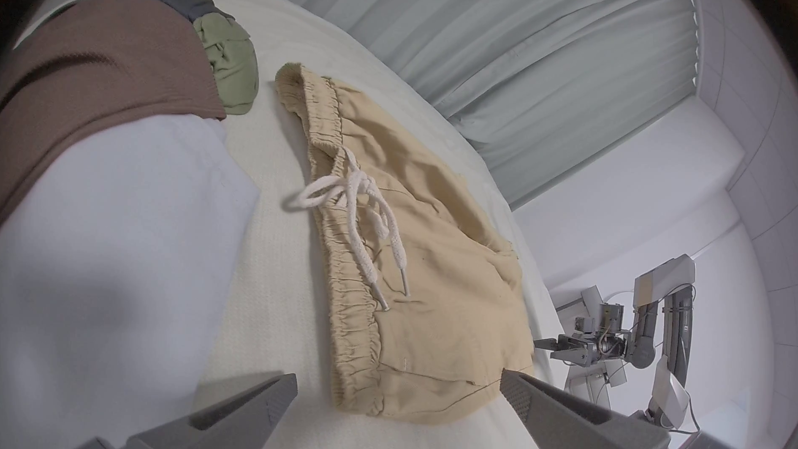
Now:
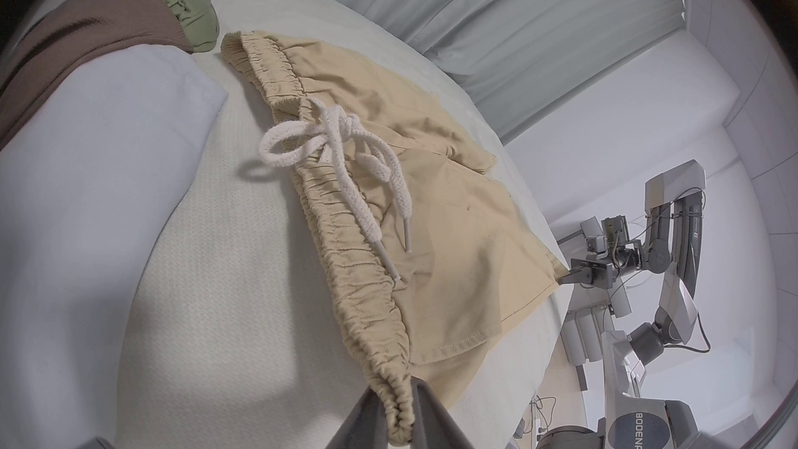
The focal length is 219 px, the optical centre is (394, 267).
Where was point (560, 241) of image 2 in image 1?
[560, 308]
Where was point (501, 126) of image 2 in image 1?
[513, 192]
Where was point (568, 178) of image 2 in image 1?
[573, 247]
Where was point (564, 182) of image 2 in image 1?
[568, 250]
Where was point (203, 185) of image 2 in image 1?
[231, 324]
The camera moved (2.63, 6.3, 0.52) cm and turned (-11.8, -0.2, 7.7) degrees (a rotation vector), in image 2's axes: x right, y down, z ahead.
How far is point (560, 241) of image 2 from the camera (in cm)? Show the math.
In image 1: (560, 308)
Lens distortion: too large to triangulate
Depth by eye: about 196.7 cm
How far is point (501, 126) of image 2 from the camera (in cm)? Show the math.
In image 1: (513, 192)
Lens distortion: too large to triangulate
Depth by eye: about 160.0 cm
